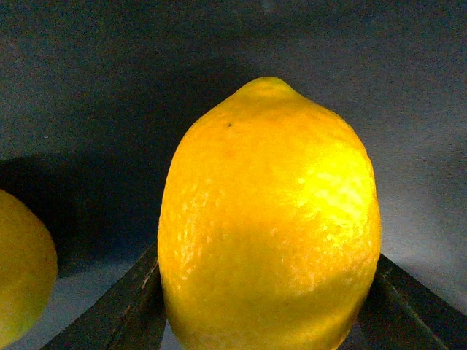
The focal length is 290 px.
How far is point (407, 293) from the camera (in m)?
0.07
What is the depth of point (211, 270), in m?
0.06
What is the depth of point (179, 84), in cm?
11.9
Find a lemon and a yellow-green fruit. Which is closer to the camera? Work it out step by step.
Lemon: pixel (269, 219), depth ≈ 6.1 cm
Yellow-green fruit: pixel (22, 269), depth ≈ 9.5 cm
Depths: 6.1 < 9.5
Closer to the camera: lemon
